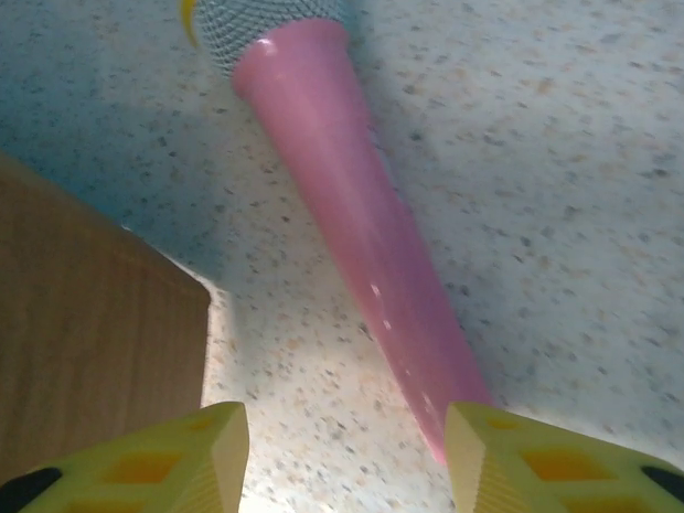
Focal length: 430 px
Camera distance of the spot at (592, 115)? No need to be exact. Tell me briefly.
Depth: 14 centimeters.
Give me the direct distance from the spot at (652, 383) to the spot at (146, 456). No need to be exact. Tell me briefly.
I'd say 13 centimeters.
Range to the spot at (65, 271)? No need to be exact. Tell me briefly.
Approximately 9 centimeters.
Who is nearer to the camera, the spot at (117, 290) or the spot at (159, 46)? Tell me briefly.
I'd say the spot at (117, 290).
